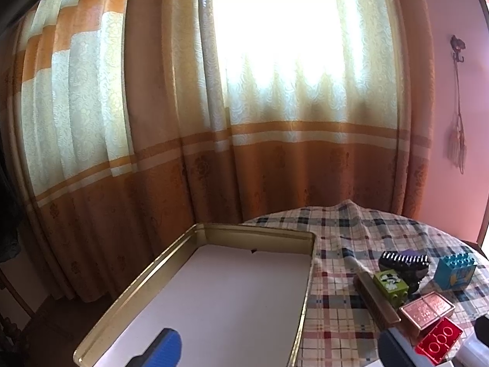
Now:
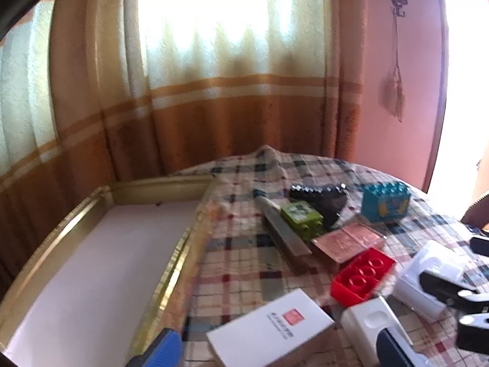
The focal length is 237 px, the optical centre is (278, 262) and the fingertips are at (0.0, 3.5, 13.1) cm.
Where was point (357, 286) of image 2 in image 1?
[434, 351]
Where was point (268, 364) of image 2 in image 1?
out of view
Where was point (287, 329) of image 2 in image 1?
out of view
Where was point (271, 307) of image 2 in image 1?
[373, 366]
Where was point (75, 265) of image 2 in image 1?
[167, 297]
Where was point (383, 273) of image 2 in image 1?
[452, 341]
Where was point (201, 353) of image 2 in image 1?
out of view
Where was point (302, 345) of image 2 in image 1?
out of view
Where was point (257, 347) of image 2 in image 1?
out of view
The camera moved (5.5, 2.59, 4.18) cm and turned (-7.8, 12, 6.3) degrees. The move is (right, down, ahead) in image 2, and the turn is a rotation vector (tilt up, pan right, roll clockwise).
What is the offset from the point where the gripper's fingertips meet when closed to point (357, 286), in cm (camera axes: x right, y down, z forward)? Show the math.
In image 1: (434, 351)
Lens distortion: too large to triangulate
Depth ≈ 17.7 cm
Right of the camera ≈ 6.2 cm
Down from the camera ≈ 1.9 cm
Offset = (right, down, depth) - fingertips = (6.2, 1.9, 17.7) - (0.0, 3.5, 13.1) = (6.2, -1.6, 4.6) cm
Would the fingertips close on that exact spot? no
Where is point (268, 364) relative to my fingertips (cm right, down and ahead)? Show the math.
In image 1: out of view, so can't triangulate
Depth ≈ 13.0 cm
Right of the camera ≈ -0.6 cm
Down from the camera ≈ 6.0 cm
Offset = (right, down, depth) - fingertips = (-0.6, 6.0, 13.0) - (0.0, 3.5, 13.1) = (-0.6, 2.5, -0.1) cm
Would the fingertips close on that exact spot? no
